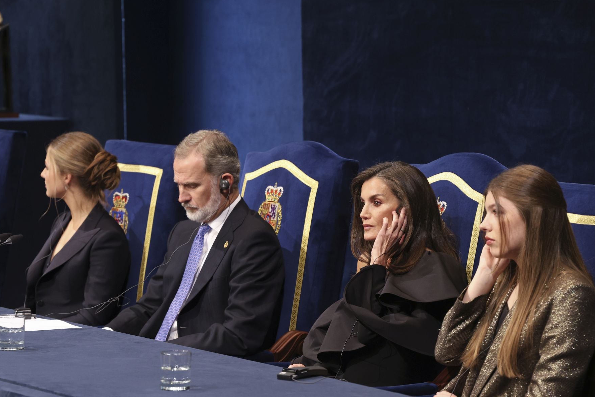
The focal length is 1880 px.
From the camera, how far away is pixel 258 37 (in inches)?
457

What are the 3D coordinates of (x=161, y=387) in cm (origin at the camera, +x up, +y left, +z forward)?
(-39, 28, 385)

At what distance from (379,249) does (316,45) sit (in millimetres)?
3532

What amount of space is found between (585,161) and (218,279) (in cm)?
161

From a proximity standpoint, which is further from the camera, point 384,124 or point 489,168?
point 384,124

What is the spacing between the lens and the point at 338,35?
8.65 m

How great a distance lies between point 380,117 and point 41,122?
274 centimetres

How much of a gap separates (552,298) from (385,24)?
13.3 ft

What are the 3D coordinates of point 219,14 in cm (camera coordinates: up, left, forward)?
(117, 50, 1205)

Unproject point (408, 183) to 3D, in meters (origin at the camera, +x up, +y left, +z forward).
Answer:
(0.04, -0.32, 5.46)

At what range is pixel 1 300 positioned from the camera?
30.0 ft

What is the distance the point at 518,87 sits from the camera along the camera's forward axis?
24.1 ft

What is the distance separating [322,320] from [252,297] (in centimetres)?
39

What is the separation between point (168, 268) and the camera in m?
6.64

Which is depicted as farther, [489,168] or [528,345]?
[489,168]

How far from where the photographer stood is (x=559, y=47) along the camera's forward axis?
7.10m

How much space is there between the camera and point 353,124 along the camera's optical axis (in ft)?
28.0

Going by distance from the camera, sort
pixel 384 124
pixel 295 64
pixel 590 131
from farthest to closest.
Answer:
pixel 295 64, pixel 384 124, pixel 590 131

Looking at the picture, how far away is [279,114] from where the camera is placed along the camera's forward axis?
37.6 feet

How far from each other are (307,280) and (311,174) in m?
0.40

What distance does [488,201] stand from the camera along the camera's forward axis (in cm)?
458

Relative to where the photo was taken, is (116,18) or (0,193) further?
(116,18)

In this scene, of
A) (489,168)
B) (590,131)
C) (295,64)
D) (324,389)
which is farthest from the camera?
(295,64)
